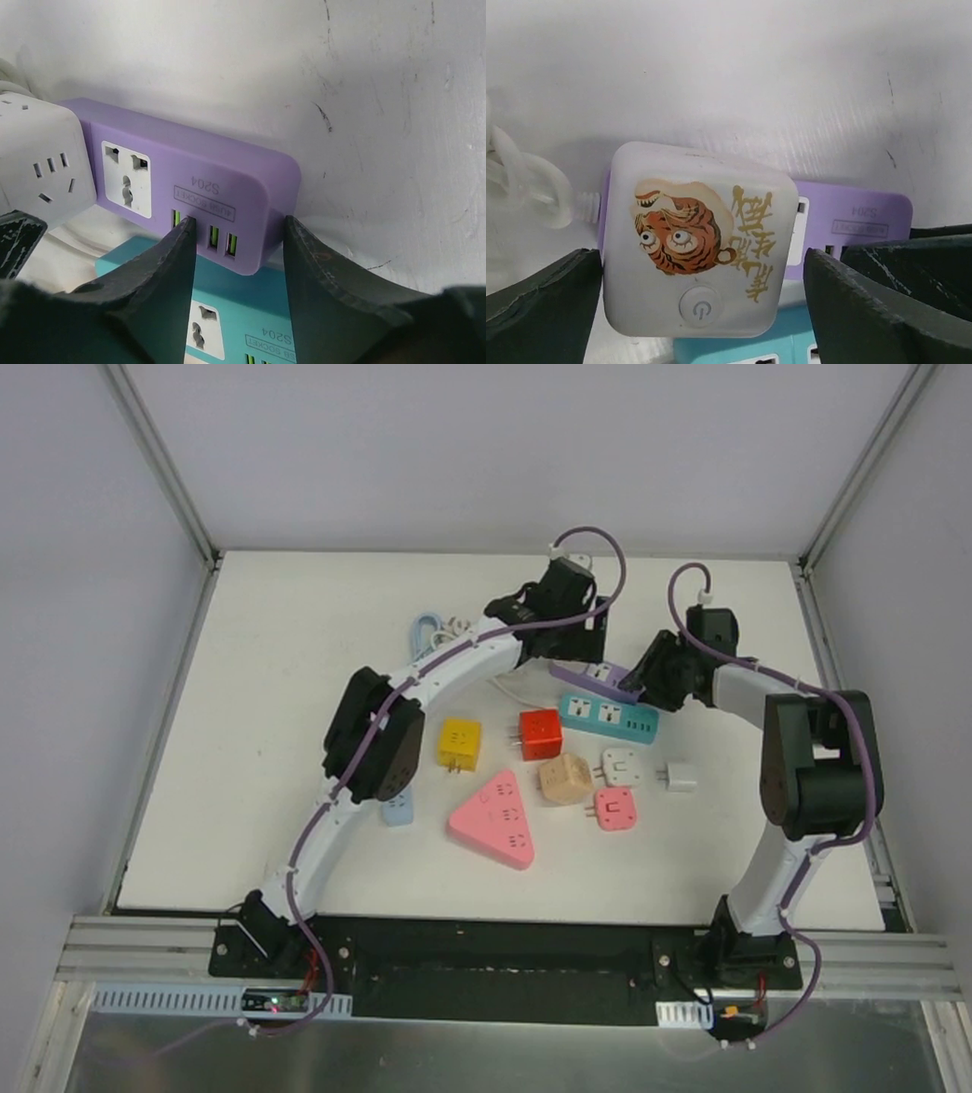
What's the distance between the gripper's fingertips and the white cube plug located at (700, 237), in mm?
approximately 26 mm
